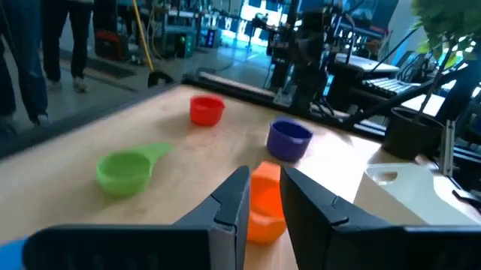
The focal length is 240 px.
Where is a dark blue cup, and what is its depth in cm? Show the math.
Position in the image: (282, 148)
Edge pixels: (269, 131), (306, 148)
Size in the image = sqrt((306 - 269)^2 + (148 - 131)^2) = 41 px
Actual size ≈ 7.5 cm
Depth = focal length * actual size / size in the image = 240 * 7.5 / 41 = 43.9 cm
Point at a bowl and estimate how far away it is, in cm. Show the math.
Position in the image: (207, 106)
Edge pixels: (190, 110), (223, 110)
Size in the image = 223 - 190 = 33 px
Actual size ≈ 6.9 cm
Depth = focal length * actual size / size in the image = 240 * 6.9 / 33 = 50.2 cm
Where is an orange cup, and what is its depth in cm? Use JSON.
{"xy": [266, 229], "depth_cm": 26.0}
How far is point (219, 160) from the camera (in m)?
0.417
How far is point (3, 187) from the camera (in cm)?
27.0
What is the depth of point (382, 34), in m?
1.295
